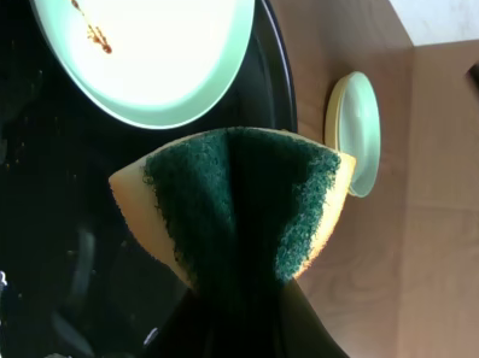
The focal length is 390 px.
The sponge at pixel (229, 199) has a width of 3.7 centimeters.
